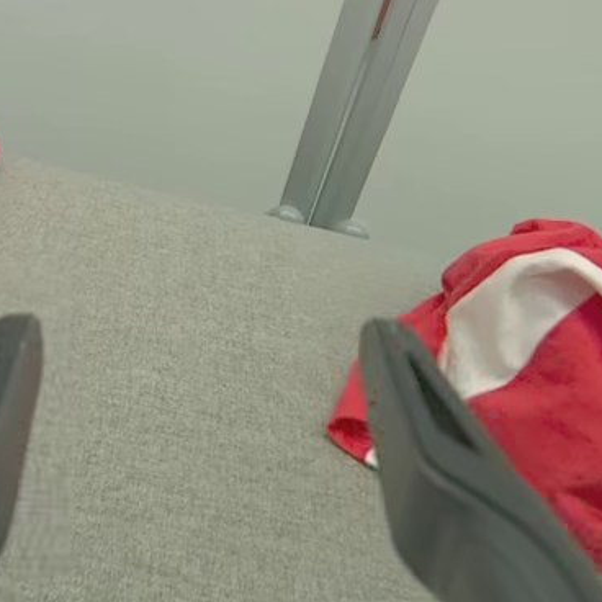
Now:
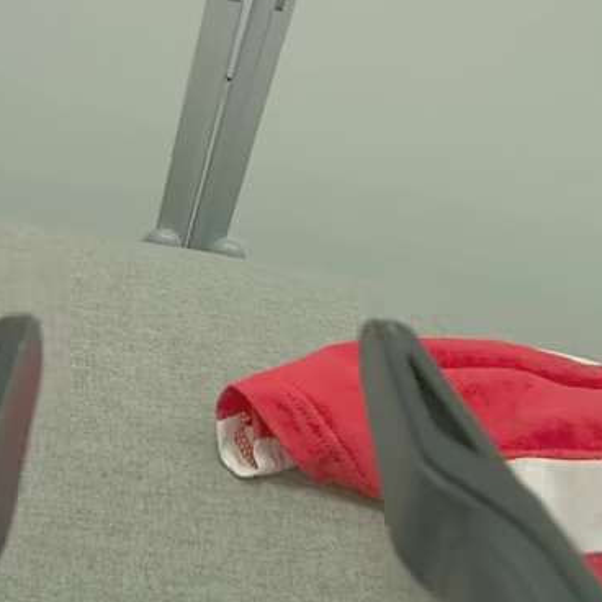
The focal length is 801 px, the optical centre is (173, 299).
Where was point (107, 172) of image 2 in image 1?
[235, 144]
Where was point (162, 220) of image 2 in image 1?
[286, 195]
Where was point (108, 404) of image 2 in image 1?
[269, 393]
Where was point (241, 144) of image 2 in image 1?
[378, 122]
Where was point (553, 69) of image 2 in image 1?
out of view
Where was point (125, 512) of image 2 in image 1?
[294, 513]
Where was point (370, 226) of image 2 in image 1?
[508, 216]
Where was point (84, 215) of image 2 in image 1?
[207, 186]
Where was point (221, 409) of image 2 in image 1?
hidden
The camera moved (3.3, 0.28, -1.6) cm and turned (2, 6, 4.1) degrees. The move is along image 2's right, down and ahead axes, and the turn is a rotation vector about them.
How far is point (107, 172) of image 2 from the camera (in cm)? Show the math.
Same point in image 1: (235, 144)
Lens distortion: small
With the camera's turn undone = (235, 144) rotated by (-2, -6, -4.1) degrees = (141, 172)
Shift in x = 141 − 107 = 34 px
Pixels from centre = 141 − 173 = -32 px
Depth = (focal length × move right − pixels from centre × move ahead) ÷ shift = (801 × 3.3 − (-32) × (-1.6)) ÷ 34 = (2643.3 − 51.2) ÷ 34 = 2592.1 ÷ 34 = 76.2 cm
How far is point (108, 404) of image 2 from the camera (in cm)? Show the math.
Same point in image 1: (269, 393)
Lens distortion: small
With the camera's turn undone = (269, 393) rotated by (-2, -6, -4.1) degrees = (192, 417)
Shift in x = 192 − 108 = 84 px
Pixels from centre = 192 − 173 = 19 px
Depth = (focal length × move right − pixels from centre × move ahead) ÷ shift = (801 × 3.3 − 19 × (-1.6)) ÷ 84 = (2643.3 − (-30.4)) ÷ 84 = 2673.7 ÷ 84 = 31.8 cm
